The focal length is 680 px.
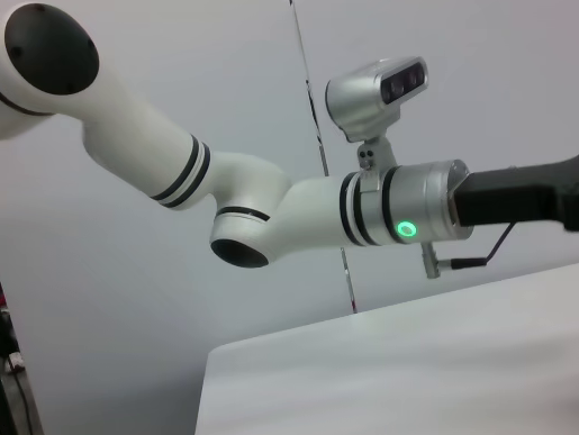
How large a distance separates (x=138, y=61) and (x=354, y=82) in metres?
0.377

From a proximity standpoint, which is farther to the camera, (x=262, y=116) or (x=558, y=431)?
(x=262, y=116)

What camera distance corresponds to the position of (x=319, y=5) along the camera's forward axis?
2.692ft

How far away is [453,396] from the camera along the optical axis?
23.37 inches

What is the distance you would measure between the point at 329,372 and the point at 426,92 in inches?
14.54

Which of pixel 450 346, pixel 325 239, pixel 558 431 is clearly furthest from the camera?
pixel 450 346

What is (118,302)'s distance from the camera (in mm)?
858

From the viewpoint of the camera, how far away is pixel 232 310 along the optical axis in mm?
871

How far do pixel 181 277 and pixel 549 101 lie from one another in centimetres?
51.2

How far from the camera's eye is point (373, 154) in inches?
22.47

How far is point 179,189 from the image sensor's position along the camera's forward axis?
23.17 inches

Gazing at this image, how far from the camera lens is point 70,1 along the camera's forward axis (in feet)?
2.635

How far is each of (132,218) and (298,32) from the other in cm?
30.5

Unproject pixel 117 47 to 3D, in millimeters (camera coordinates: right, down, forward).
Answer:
(-202, -200, 814)

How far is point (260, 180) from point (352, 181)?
89 millimetres

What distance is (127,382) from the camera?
0.874 metres

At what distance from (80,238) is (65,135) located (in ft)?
0.414

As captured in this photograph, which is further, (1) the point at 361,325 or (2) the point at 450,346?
(1) the point at 361,325

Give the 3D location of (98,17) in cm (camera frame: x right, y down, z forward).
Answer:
(-22.2, -23.3, 80.7)

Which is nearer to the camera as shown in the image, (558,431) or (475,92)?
(558,431)

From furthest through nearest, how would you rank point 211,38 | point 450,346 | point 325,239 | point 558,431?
point 211,38
point 450,346
point 325,239
point 558,431

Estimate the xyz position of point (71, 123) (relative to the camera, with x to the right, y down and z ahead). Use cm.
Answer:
(-26.0, -11.3, 82.4)

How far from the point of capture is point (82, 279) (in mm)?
851
